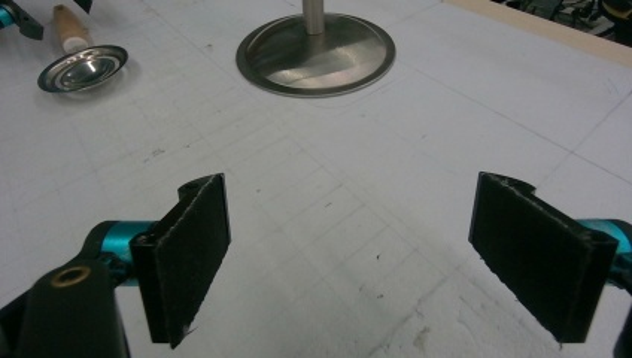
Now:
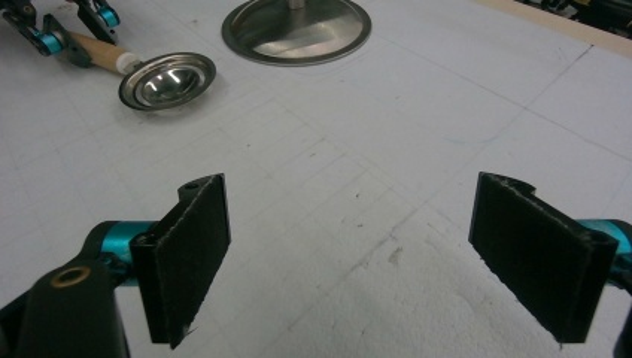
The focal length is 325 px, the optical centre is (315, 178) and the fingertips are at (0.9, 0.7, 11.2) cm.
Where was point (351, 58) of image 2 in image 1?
[372, 89]
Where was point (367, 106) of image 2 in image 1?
[390, 146]
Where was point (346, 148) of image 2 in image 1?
[366, 197]
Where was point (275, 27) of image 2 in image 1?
[291, 53]
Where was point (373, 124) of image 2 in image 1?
[397, 168]
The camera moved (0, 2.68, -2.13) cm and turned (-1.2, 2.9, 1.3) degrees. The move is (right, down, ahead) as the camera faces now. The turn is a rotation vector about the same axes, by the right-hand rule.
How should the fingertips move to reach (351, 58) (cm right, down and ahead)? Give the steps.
Match in image 1: (372, 89)
Lens distortion: small
With the camera's turn undone = (372, 89) rotated by (1.2, -2.9, -1.3) degrees = (353, 81)
Disparity in y = 81 - 58 = 23 px
Pixels from centre = 81 - 178 = -97 px
Depth = (focal length × move down - pixels from centre × move ahead) / disparity = (325 × 2.68 - (-97) × (-2.13)) / 23 = (871 - 206.61) / 23 = 664.39 / 23 = 28.9 cm
Right of the camera = (x - centre x) × depth / focal length = (351 - 315) × 28.9 / 325 = 3.2 cm
Down from the camera = (y - centre y) × depth / focal length = (58 - 178) × 28.9 / 325 = -10.7 cm
From the fingertips = (right, down, depth) - fingertips = (3.2, -10.7, 28.9) - (0.9, 0.7, 11.2) = (2.3, -11.4, 17.7) cm
Between the fingers? no
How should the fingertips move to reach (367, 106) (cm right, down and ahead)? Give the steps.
Match in image 1: (390, 146)
Lens distortion: small
With the camera's turn undone = (390, 146) rotated by (1.2, -2.9, -1.3) degrees = (372, 138)
Disparity in y = 138 - 106 = 32 px
Pixels from centre = 138 - 178 = -40 px
Depth = (focal length × move down - pixels from centre × move ahead) / disparity = (325 × 2.68 - (-40) × (-2.13)) / 32 = (871 - 85.2) / 32 = 785.8 / 32 = 24.6 cm
Right of the camera = (x - centre x) × depth / focal length = (367 - 315) × 24.6 / 325 = 3.9 cm
Down from the camera = (y - centre y) × depth / focal length = (106 - 178) × 24.6 / 325 = -5.4 cm
From the fingertips = (right, down, depth) - fingertips = (3.9, -5.4, 24.6) - (0.9, 0.7, 11.2) = (3.0, -6.1, 13.4) cm
Between the fingers? no
